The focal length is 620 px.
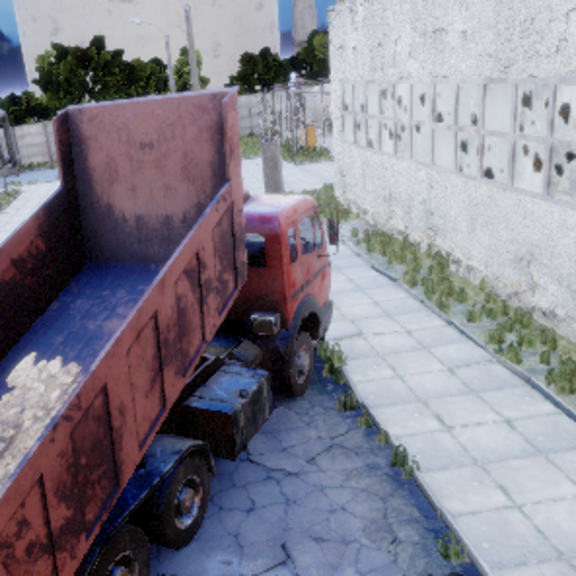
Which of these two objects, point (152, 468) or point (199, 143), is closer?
point (152, 468)

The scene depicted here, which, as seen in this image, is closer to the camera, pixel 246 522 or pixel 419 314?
pixel 246 522

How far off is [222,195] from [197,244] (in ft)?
3.00

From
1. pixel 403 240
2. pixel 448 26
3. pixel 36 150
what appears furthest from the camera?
pixel 36 150

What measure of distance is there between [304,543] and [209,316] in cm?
324

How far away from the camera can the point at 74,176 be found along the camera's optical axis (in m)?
9.82

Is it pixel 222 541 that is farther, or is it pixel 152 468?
pixel 222 541

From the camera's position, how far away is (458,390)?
485 inches

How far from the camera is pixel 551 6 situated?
1318 cm

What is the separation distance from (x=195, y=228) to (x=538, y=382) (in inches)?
297

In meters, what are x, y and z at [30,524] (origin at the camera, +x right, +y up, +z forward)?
(-2.35, -2.15, 5.31)

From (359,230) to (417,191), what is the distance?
11.5ft

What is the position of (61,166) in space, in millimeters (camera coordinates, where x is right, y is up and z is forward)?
(-3653, 1954, 9503)

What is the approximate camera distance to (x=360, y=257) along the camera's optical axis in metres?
20.5

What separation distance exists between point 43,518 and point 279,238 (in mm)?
6295

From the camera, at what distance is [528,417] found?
37.3 feet

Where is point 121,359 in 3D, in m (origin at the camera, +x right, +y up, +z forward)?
(-1.79, -0.75, 6.41)

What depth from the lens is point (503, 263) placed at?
53.0ft

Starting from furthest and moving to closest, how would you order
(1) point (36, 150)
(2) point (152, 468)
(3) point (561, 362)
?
(1) point (36, 150) → (3) point (561, 362) → (2) point (152, 468)

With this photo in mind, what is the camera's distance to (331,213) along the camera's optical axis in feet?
81.3

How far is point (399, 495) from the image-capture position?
948 cm

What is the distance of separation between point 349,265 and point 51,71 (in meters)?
45.3

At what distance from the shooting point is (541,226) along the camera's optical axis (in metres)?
14.5
